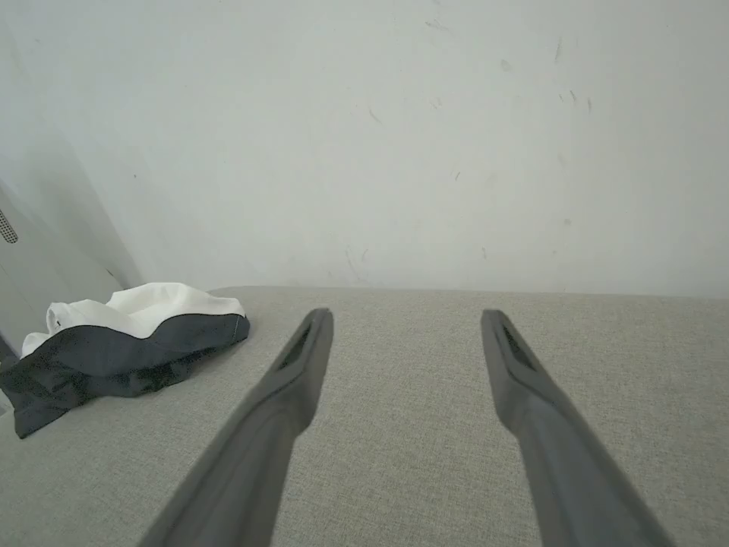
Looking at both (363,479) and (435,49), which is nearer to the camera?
(363,479)

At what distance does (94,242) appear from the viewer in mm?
1158

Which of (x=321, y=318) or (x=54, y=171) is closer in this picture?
(x=321, y=318)

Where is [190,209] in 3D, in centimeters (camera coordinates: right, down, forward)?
(-37.7, -14.0, 86.6)

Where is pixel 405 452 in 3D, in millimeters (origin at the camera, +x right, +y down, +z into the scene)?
(28, 123, 257)

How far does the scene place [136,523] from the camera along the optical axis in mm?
275

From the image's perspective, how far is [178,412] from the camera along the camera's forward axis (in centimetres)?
36.7

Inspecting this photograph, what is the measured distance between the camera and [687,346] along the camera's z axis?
0.278m

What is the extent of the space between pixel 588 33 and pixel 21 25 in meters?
1.123

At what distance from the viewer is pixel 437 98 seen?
0.498 metres

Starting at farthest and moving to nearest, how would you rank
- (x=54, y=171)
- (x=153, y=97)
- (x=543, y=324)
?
(x=54, y=171)
(x=153, y=97)
(x=543, y=324)

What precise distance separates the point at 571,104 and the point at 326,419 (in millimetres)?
438

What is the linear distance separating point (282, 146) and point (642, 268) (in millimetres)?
590

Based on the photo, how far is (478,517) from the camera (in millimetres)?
206

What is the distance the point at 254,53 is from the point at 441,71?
0.308 meters

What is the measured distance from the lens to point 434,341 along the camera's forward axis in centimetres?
36.5

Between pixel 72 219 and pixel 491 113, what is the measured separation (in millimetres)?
1210

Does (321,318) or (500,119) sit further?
(500,119)

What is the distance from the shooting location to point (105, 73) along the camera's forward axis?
78.8 centimetres

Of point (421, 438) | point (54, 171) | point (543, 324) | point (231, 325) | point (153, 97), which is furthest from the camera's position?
point (54, 171)

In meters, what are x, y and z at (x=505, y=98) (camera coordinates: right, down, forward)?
(0.176, -0.221, 0.455)

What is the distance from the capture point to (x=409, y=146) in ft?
1.803

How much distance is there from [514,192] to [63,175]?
1.151 m
